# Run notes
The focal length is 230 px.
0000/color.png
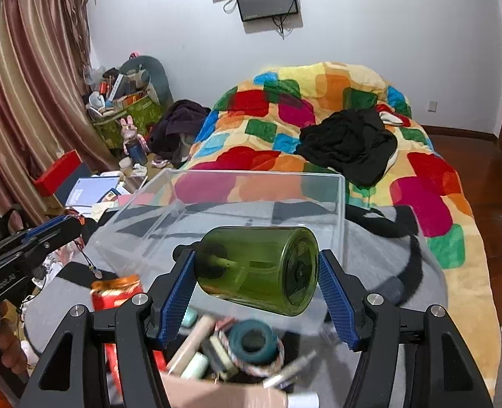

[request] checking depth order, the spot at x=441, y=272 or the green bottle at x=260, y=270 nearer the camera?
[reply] the green bottle at x=260, y=270
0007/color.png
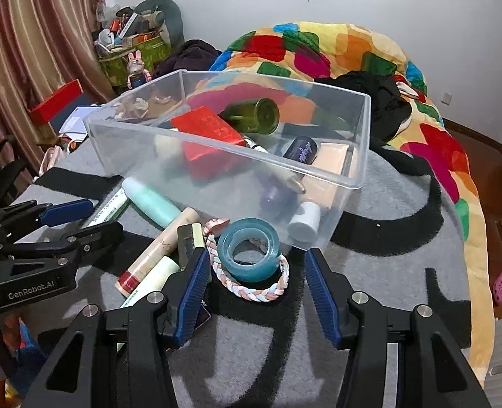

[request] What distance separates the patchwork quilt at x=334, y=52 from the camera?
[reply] ~64.9 cm
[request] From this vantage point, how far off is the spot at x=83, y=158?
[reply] ~25.9 cm
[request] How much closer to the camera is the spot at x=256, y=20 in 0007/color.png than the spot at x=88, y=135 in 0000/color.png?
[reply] 22.8 cm
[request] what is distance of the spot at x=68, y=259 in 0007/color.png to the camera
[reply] ~10.3 cm
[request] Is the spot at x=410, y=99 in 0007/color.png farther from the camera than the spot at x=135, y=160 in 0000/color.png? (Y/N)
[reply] N
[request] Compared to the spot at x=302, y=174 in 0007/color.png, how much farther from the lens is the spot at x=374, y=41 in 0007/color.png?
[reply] ~47.6 cm
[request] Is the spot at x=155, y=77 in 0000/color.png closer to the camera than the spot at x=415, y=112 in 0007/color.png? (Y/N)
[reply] N
